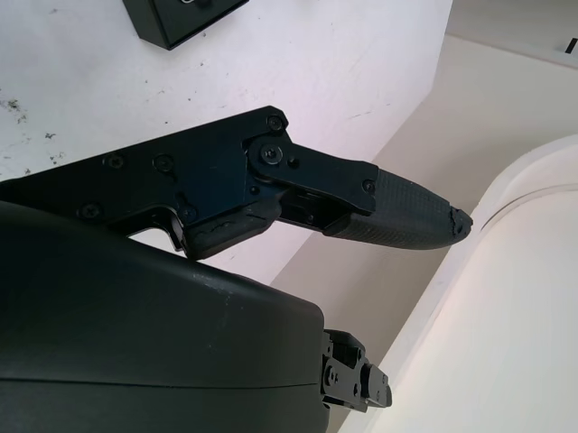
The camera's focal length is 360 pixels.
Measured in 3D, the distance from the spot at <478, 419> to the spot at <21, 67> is 31.9 inches.
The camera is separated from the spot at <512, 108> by 45.6 inches.
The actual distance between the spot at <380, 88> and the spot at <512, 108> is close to 30.5 inches.
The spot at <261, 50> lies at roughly 14.4 inches from the camera.
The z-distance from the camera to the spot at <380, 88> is 25.1 inches.
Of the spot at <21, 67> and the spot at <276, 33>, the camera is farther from the spot at <276, 33>.
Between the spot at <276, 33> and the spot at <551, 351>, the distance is 30.3 inches.
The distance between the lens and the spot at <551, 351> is 27.4 inches.
